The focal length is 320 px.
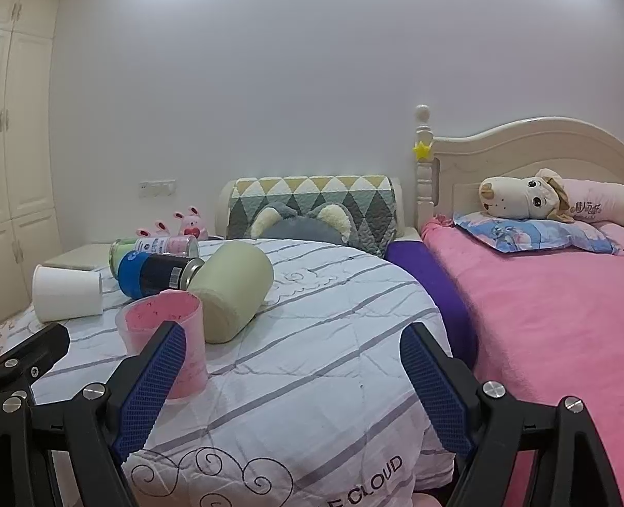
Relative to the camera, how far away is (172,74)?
1295 millimetres

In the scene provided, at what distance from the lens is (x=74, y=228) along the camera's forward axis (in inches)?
65.66

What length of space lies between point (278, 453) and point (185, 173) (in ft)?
4.937

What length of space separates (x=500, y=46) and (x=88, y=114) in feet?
7.352

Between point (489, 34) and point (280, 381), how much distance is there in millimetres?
1597

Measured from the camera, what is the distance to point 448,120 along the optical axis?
3.938 feet

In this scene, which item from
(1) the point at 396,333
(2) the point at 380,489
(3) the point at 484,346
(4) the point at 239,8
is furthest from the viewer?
(4) the point at 239,8

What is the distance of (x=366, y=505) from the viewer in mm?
160

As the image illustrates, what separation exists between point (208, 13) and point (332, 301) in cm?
155.8

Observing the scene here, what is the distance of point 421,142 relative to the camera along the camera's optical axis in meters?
1.202

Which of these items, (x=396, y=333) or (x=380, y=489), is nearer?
(x=380, y=489)

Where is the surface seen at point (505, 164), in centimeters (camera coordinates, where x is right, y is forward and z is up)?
(86.4, 118.9, 38.3)

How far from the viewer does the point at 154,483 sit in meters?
0.138

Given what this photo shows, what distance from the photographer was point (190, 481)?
144 millimetres

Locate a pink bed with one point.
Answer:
(571, 317)

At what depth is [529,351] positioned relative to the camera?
45.3 centimetres

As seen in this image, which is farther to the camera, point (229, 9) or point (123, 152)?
point (123, 152)

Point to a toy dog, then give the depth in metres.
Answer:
(555, 197), 0.981 metres

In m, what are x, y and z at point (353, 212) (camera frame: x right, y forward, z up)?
(0.155, 1.175, 0.152)
